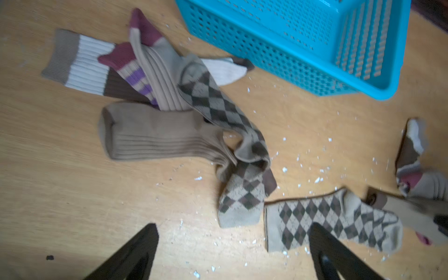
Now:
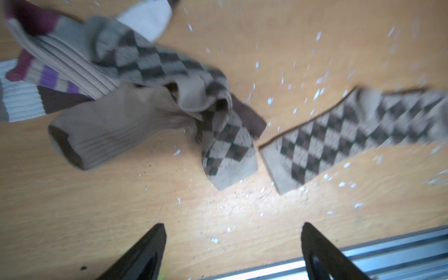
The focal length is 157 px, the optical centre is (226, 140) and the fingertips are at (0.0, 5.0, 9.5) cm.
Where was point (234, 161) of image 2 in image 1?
[243, 207]
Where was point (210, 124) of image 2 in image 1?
[243, 172]
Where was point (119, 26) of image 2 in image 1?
[201, 66]
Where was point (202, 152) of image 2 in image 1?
[221, 188]
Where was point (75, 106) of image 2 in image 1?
[135, 104]
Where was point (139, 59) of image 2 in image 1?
[208, 97]
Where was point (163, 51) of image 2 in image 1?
[226, 98]
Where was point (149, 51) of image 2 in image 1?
[217, 94]
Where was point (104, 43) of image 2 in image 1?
[190, 75]
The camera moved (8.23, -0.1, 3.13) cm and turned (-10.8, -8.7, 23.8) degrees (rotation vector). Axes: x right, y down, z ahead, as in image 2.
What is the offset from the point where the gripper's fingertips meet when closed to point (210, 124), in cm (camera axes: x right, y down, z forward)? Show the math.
Same point in image 1: (243, 172)
Lens distortion: small
With the camera's turn undone = (243, 172) rotated by (10.8, 8.7, -23.8) degrees = (272, 129)
Parallax in x = 272 - 210 = 62 px
Pixels from centre = 272 - 226 = 46 px
Depth = (focal length * move right - pixels from centre * move ahead) / parallax = (157 * 8.23 - 46 * 3.13) / 62 = (1292.11 - 143.98) / 62 = 1148.13 / 62 = 18.5 cm
Right of the camera ~ -1.9 cm
Down from the camera ~ -1.7 cm
From the fingertips = (right, down, depth) - fingertips = (-1.9, -1.7, 18.5) - (0.0, 5.0, 9.5) = (-1.9, -6.7, 9.0) cm
Between the fingers? no
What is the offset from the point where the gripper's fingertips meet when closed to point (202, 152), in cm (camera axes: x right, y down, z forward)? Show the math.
Same point in image 1: (221, 188)
Lens distortion: small
With the camera's turn undone = (221, 188) rotated by (10.8, 8.7, -23.8) degrees = (258, 151)
Parallax in x = 258 - 202 = 56 px
Pixels from centre = 258 - 226 = 32 px
Depth = (focal length * move right - pixels from centre * move ahead) / parallax = (157 * 8.23 - 32 * 3.13) / 56 = (1292.11 - 100.16) / 56 = 1191.95 / 56 = 21.3 cm
Right of the camera = (x - centre x) * depth / focal length = (202 - 226) * 21.3 / 157 = -3.3 cm
Down from the camera = (y - centre y) * depth / focal length = (152 - 140) * 21.3 / 157 = 1.6 cm
From the fingertips = (right, down, depth) - fingertips = (-3.3, 1.6, 21.3) - (0.0, 5.0, 9.5) = (-3.3, -3.4, 11.8) cm
Between the fingers? no
